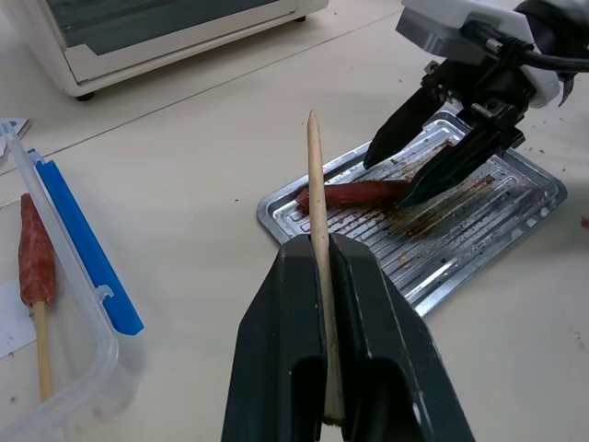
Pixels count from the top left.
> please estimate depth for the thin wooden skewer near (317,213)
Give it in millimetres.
101
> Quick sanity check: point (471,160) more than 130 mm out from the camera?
Yes.
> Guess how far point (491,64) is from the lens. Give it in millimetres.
205
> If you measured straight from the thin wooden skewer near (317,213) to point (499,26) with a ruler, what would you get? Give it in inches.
6.5
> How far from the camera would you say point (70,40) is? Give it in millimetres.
308
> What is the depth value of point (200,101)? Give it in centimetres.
35.0
